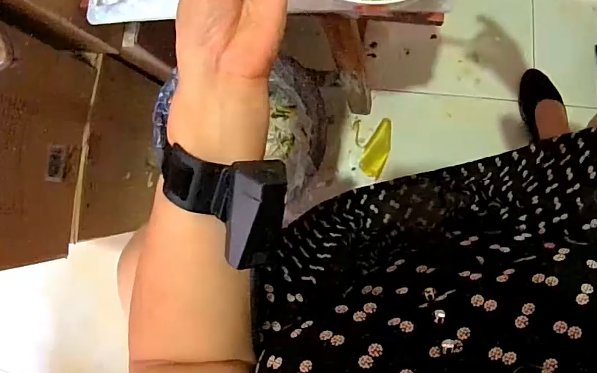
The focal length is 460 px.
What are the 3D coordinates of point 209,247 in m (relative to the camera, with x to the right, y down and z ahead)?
(-0.059, 0.041, 0.297)

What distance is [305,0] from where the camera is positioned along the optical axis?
0.434m

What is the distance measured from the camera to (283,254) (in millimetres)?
485

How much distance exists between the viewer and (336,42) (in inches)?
23.25

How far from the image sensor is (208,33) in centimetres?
26.8

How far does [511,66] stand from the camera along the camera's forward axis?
0.824 m

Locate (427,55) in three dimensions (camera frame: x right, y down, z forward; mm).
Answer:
(252, -255, 839)

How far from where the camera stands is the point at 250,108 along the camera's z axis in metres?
0.288

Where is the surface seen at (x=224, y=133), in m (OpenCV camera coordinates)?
(-0.047, -0.032, 0.284)

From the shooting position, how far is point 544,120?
77.8 centimetres

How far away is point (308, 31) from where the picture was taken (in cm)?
59.8

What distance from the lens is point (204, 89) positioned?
0.277 m
